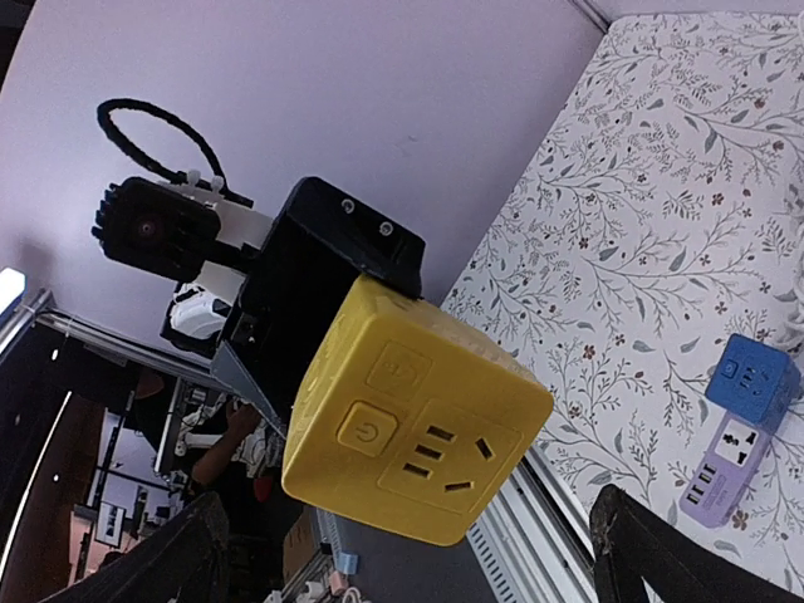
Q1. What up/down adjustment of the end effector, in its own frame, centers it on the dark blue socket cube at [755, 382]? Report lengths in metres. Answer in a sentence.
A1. The TCP, moving up or down in the gripper's frame to center on the dark blue socket cube at [755, 382], needs to go 0.072 metres down.

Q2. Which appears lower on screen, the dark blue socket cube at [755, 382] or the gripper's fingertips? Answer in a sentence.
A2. The gripper's fingertips are lower in the photo.

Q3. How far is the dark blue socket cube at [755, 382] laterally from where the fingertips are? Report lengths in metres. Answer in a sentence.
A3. The arm's lateral step to align the jaws with the dark blue socket cube at [755, 382] is 0.265 metres right.

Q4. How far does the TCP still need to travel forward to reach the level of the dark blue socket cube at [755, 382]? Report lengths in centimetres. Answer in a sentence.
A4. The remaining forward travel before the fingers are even with the dark blue socket cube at [755, 382] is 13.2 centimetres.

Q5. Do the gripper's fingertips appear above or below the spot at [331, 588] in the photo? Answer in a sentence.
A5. The gripper's fingertips appear above the spot at [331, 588] in the photo.

